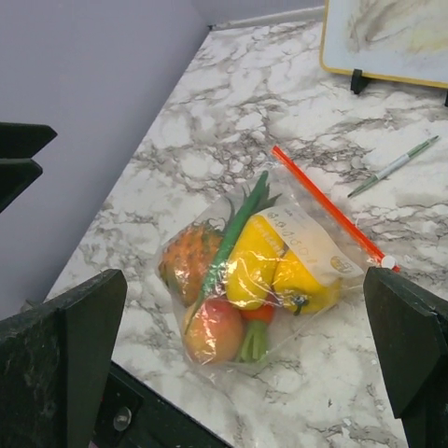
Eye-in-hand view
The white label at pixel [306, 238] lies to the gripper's right.
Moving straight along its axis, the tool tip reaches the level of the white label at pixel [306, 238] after 20.3 centimeters.
